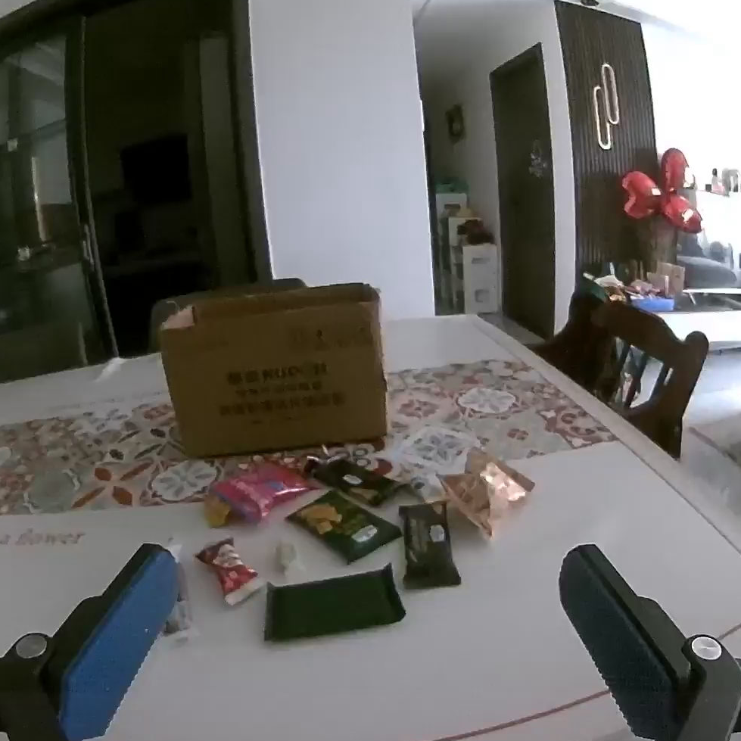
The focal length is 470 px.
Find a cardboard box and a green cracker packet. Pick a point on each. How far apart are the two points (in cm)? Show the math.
Cardboard box: pixel (267, 369), depth ≈ 45.9 cm
Green cracker packet: pixel (351, 479), depth ≈ 42.6 cm
Gap in the image plane ≈ 13.5 cm
Depth gap = 45.9 − 42.6 = 3.3 cm
Straight-line distance = √(gap in the image plane² + depth gap²) = √(13.5² + 3.3²) = 13.9 cm
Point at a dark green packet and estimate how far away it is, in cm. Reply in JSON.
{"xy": [334, 520], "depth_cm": 37.0}
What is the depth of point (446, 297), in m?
3.900
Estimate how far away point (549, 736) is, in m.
0.191
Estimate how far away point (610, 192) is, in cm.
234.8
